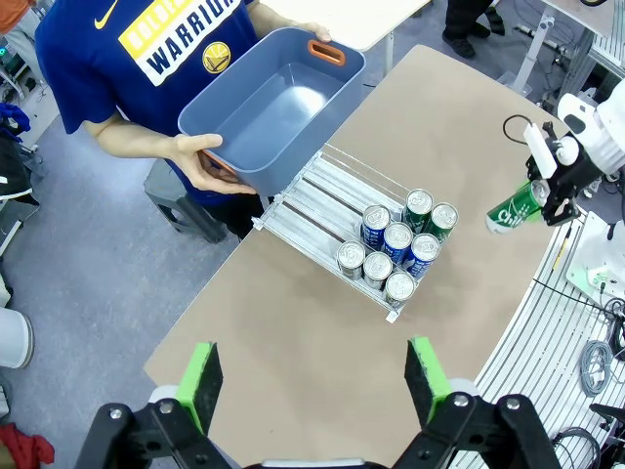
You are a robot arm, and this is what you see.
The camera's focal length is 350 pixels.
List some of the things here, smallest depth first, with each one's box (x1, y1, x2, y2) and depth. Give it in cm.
- blue soda can: [402, 234, 440, 279], 59.7 cm
- silver soda can: [384, 272, 416, 308], 59.9 cm
- blue soda can: [384, 222, 413, 265], 61.0 cm
- silver soda can: [364, 252, 393, 290], 61.5 cm
- silver soda can: [337, 240, 366, 280], 62.8 cm
- blue soda can: [361, 205, 391, 251], 62.9 cm
- white metal rack: [255, 146, 409, 322], 79.7 cm
- gray plastic stool: [144, 159, 226, 243], 145.0 cm
- black shoe: [442, 33, 476, 59], 198.1 cm
- black shoe: [485, 7, 505, 36], 204.0 cm
- black shoe: [469, 22, 491, 39], 206.1 cm

